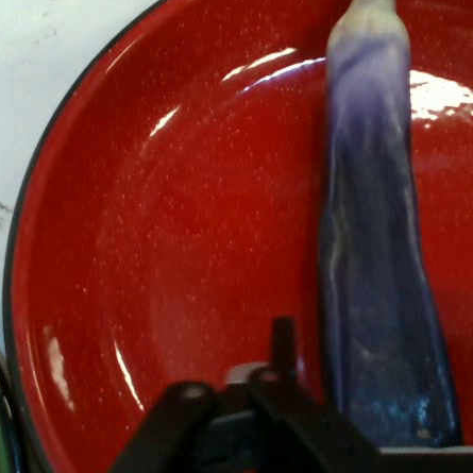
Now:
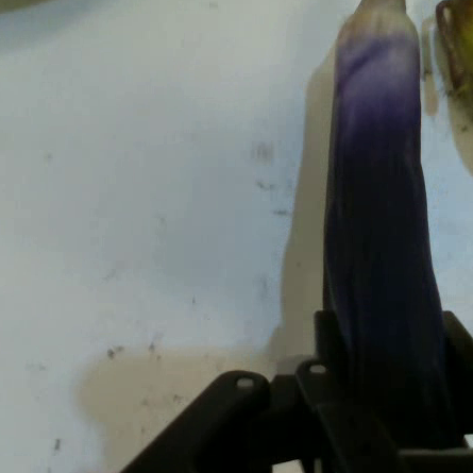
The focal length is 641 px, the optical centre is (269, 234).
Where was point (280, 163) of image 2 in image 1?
out of view
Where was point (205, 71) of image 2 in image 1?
out of view
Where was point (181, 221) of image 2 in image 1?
out of view
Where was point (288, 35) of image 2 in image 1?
out of view
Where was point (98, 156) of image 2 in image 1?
out of view
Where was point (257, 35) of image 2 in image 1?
out of view
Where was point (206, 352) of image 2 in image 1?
out of view
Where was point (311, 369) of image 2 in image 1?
on the gripper
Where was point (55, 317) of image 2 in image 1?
out of view
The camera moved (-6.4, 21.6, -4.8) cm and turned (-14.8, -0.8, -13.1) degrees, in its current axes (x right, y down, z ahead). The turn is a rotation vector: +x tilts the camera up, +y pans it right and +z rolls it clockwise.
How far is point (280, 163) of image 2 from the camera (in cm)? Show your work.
Match in image 1: out of view, so can't triangulate
Estimated depth: about 26.0 cm
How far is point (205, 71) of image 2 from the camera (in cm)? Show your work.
Match in image 1: out of view, so can't triangulate
Estimated depth: about 26.4 cm
